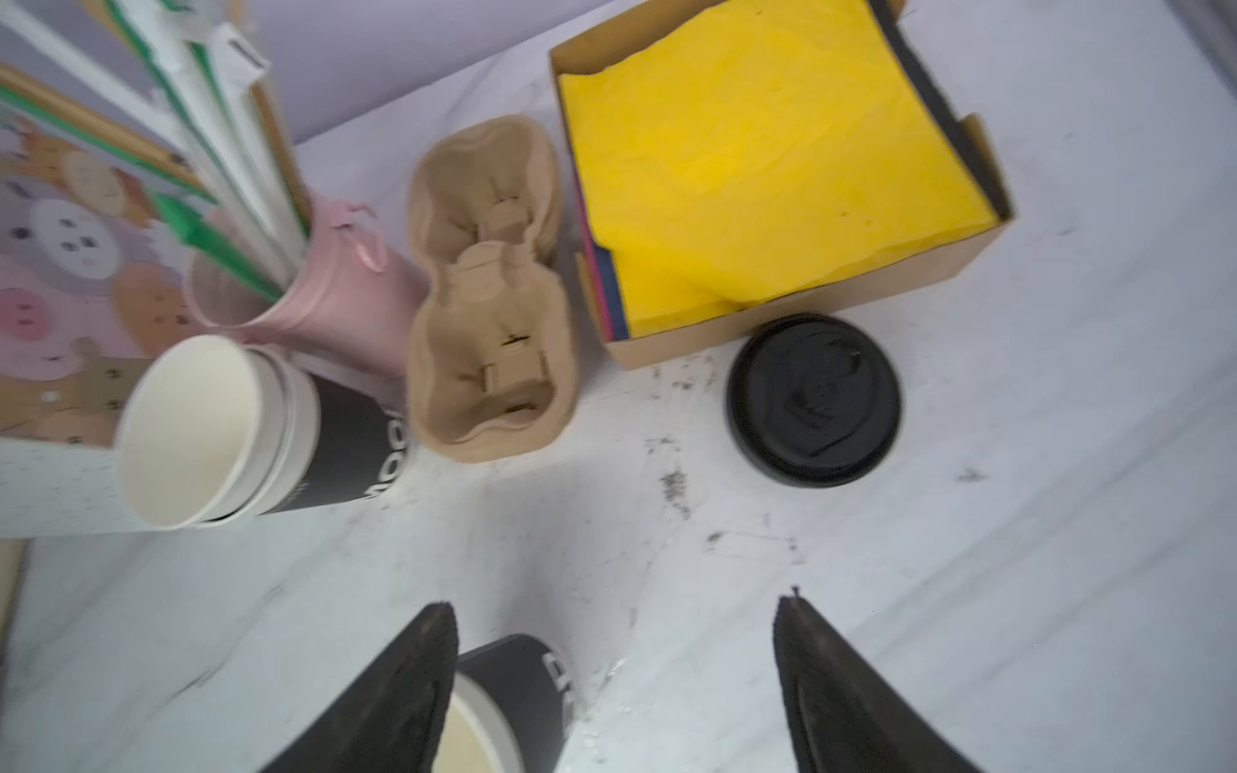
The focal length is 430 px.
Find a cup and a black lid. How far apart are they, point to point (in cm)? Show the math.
Cup: pixel (200, 425), depth ≈ 23.7 cm
Black lid: pixel (814, 398), depth ≈ 22.1 cm
Difference in the image plane ≈ 32.9 cm
Depth difference = 23.7 - 22.1 = 1.6 cm
Straight-line distance = √(difference in the image plane² + depth difference²) = √(32.9² + 1.6²) = 32.9 cm
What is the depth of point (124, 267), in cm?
27.1
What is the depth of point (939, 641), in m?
0.22
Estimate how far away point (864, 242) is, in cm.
23.3
